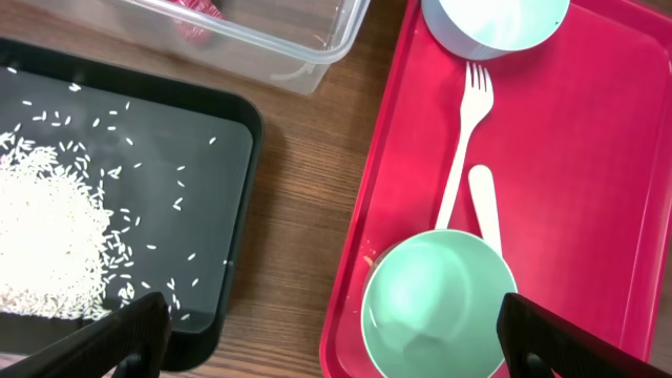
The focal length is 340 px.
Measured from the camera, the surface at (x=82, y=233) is 24.4 cm away.
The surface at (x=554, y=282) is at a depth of 31.0 cm.
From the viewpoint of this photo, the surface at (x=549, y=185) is 31.4 cm away.
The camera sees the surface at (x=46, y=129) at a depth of 24.3 cm.
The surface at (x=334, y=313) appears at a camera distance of 26.5 cm.
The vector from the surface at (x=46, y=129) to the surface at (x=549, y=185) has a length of 41.5 cm.
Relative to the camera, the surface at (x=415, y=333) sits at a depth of 28.1 cm.
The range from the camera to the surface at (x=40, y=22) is 24.9 cm.
